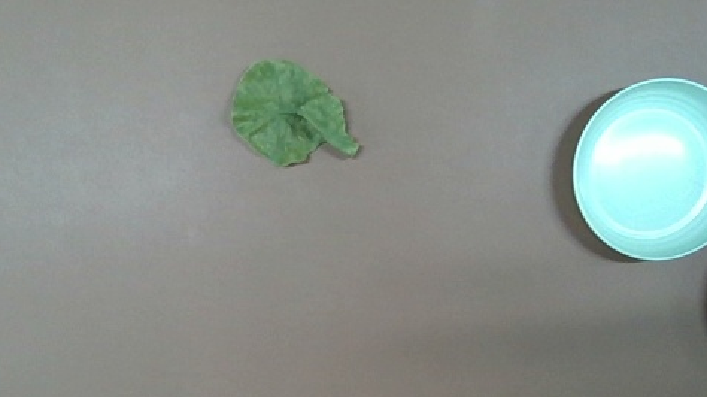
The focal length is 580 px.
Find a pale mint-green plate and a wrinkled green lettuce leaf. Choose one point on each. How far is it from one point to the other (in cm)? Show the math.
Pale mint-green plate: at (661, 158), depth ≈ 65.0 cm
Wrinkled green lettuce leaf: at (287, 112), depth ≈ 63.4 cm
Gap across the image ≈ 42.6 cm
Depth gap = 65.0 − 63.4 = 1.6 cm
Distance = √(gap across the image² + depth gap²) = √(42.6² + 1.6²) = 42.6 cm
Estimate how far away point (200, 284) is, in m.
0.662
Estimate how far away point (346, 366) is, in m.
0.675
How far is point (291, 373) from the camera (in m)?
0.675
